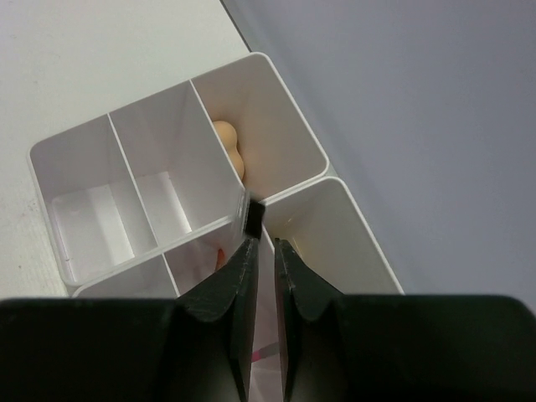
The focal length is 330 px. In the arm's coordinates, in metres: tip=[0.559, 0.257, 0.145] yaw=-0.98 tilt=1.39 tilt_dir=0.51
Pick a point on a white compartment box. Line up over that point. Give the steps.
White compartment box: at (276, 79)
Spot straight below the gripper: (197, 303)
Error right in the picture ≈ 0.009 m
Error up in the picture ≈ 0.116 m
Picture right, in the arm's axes = (cos(yaw), sin(yaw)) = (cos(-0.98), sin(-0.98)) = (0.557, -0.830)
Picture up, in the arm's axes = (-sin(yaw), cos(yaw)) = (0.830, 0.557)
Move = error right · picture right + error up · picture up = 0.009 · (0.557, -0.830) + 0.116 · (0.830, 0.557) = (0.101, 0.057) m
Target = tip + move = (0.559, 0.257) + (0.101, 0.057) = (0.660, 0.314) m
Length of the move = √(0.101² + 0.057²) = 0.116 m
Lined up before moving (within 0.02 m)? 0.116 ≥ 0.02, so no
